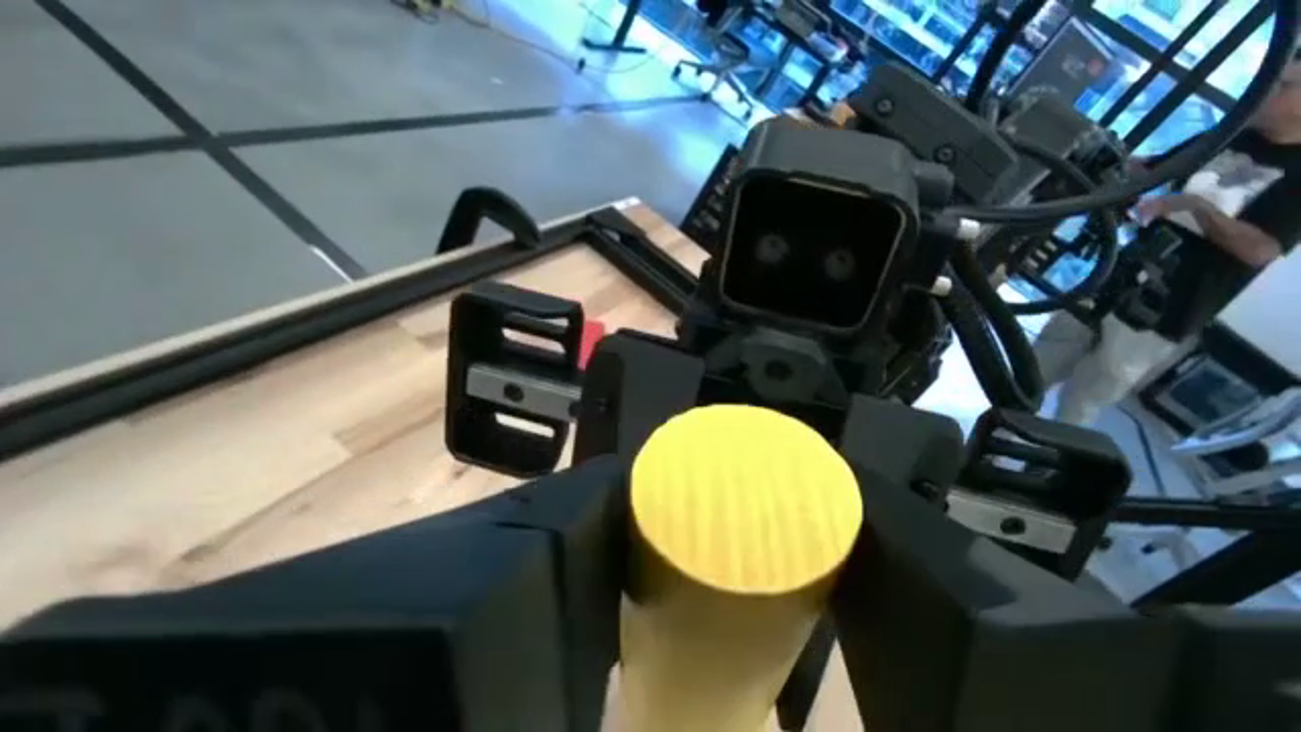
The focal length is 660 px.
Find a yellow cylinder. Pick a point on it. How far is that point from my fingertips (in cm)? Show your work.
Where the fingertips would meet: at (718, 487), depth ≈ 11.0 cm
Yellow cylinder: at (747, 501), depth ≈ 8.6 cm
Forward = object depth - fingertip depth = 8.6 - 11.0 = -2.4 cm
Right of the fingertips ≈ 0.2 cm
Down from the fingertips ≈ -0.2 cm
Straight-line distance = sqrt(forward^2 + right^2 + down^2) = sqrt((-2.4)^2 + 0.2^2 + (-0.2)^2) = 2.4 cm
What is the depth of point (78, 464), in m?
0.354
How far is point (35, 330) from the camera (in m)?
1.285
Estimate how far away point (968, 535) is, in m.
0.075
